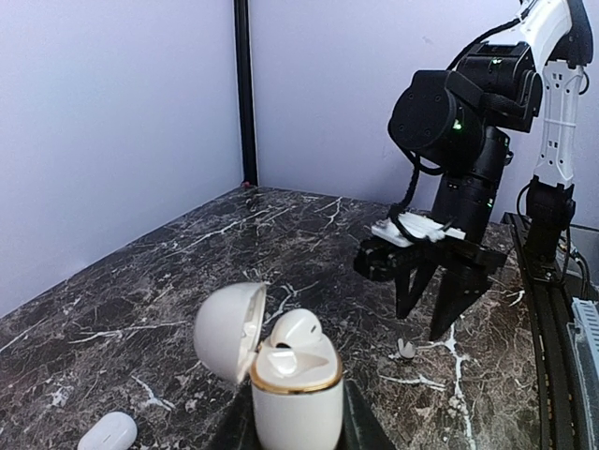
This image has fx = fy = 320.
Judge whether pixel (480, 157) lies more than 10cm away from the camera. Yes.
What distance is pixel (496, 187) from the camera at (cm)? 24.6cm.
Say how far pixel (496, 187) is from pixel (108, 101). Give it in cm. 64.3cm.
So how far away from us is pixel (301, 174) in this picture (cm)? 91.1cm.
Can you measure pixel (301, 174) to pixel (431, 135) (cm)? 71.2cm.
please estimate depth for pixel (431, 135)
Give it in cm. 20.8cm.
Identify the one closer to the camera: pixel (473, 413) or pixel (108, 101). Pixel (473, 413).
Is pixel (475, 167) less than 20cm from the camera? No.
